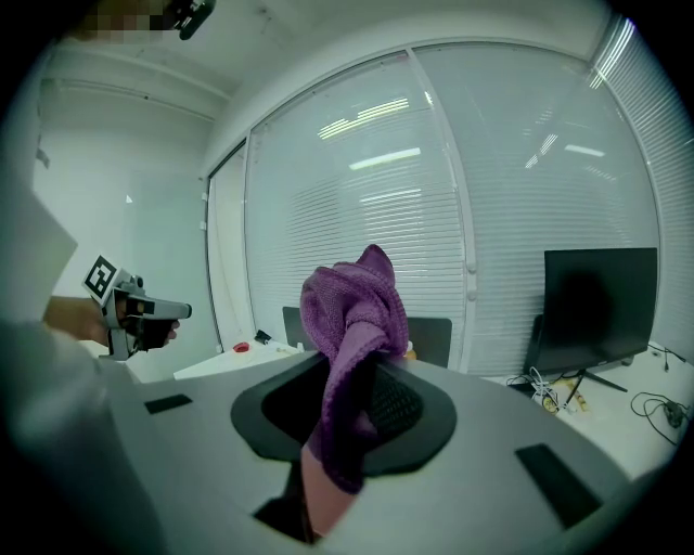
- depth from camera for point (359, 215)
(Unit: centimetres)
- Approximately 63.7 cm.
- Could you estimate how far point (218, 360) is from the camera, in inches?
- Approximately 26.7 in.
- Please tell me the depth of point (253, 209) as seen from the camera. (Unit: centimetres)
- Approximately 96.0 cm.
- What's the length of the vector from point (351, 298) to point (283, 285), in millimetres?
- Approximately 842 mm.
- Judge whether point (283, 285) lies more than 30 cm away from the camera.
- Yes.
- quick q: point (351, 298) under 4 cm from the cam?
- No.
